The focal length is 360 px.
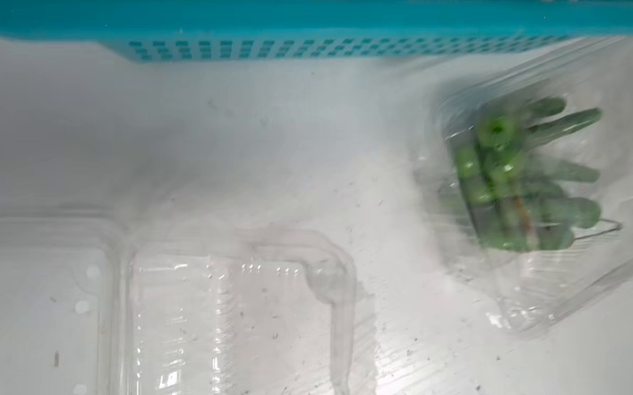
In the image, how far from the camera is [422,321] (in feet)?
0.797

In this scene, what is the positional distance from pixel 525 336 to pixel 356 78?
0.698ft

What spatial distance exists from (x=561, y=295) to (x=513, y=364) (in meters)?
0.062

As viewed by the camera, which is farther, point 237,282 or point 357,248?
point 357,248

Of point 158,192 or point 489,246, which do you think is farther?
point 489,246

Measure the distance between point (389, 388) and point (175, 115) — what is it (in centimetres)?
21.4

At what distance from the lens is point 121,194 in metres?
0.204

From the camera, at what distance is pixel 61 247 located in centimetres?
19.4

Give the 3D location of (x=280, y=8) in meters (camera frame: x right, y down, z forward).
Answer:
(-0.013, -0.061, 0.131)

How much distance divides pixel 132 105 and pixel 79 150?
0.126 ft

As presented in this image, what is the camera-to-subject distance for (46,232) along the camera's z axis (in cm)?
19.3

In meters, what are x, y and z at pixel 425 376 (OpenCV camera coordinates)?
(0.074, 0.116, 0.240)

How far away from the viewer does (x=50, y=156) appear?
0.197m

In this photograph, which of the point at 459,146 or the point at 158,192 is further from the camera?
the point at 459,146

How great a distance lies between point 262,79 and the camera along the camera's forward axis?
0.231 m

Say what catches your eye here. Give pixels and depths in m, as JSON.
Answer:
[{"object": "empty container", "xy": [233, 361], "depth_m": 0.210}]

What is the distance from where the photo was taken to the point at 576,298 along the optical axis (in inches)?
10.85

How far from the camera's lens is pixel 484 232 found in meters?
0.228
